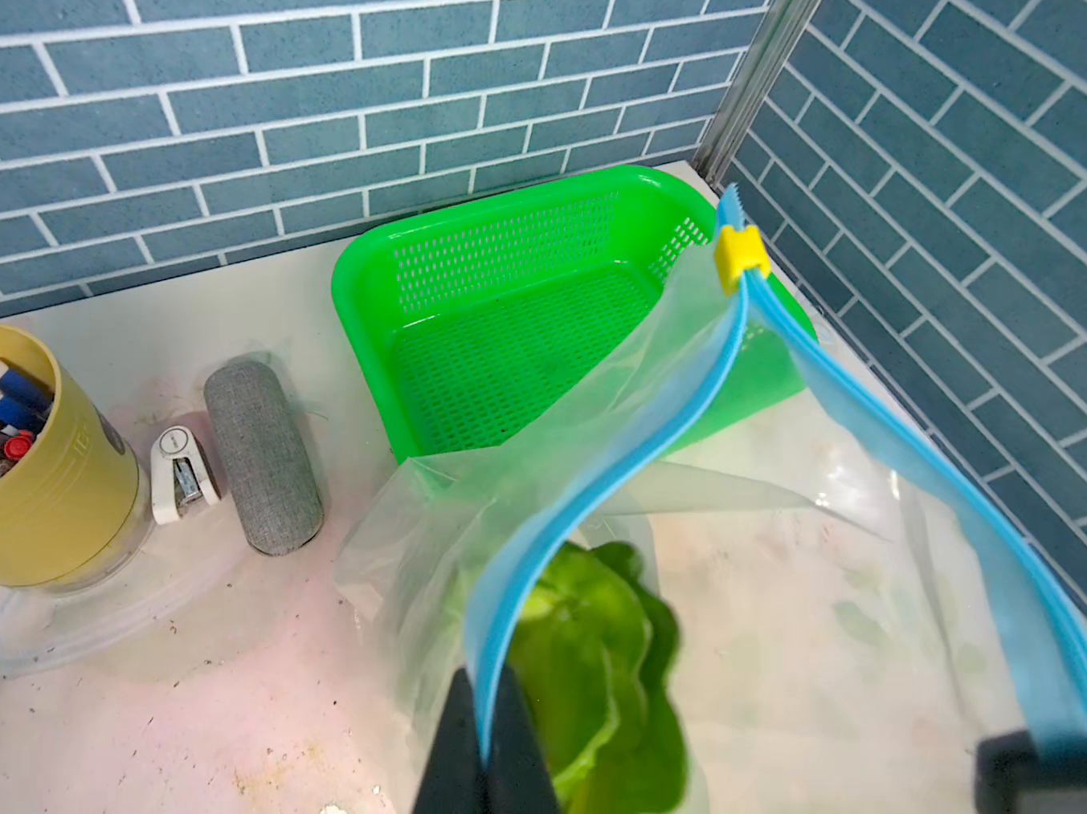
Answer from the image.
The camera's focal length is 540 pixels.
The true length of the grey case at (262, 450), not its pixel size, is 159mm.
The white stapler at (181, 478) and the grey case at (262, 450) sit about 61mm from each other.
